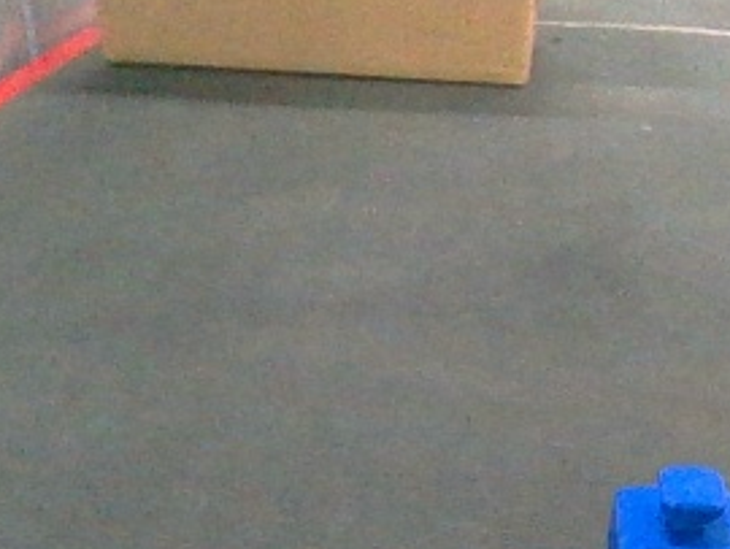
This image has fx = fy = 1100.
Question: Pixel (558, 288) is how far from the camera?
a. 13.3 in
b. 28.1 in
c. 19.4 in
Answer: b.

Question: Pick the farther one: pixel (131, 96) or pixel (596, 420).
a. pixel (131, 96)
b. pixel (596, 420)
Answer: a.

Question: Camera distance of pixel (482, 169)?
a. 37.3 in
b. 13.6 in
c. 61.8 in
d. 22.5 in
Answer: a.

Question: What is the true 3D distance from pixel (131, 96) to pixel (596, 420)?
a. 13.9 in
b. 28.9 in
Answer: b.

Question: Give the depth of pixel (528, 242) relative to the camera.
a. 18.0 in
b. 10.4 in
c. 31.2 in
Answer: c.

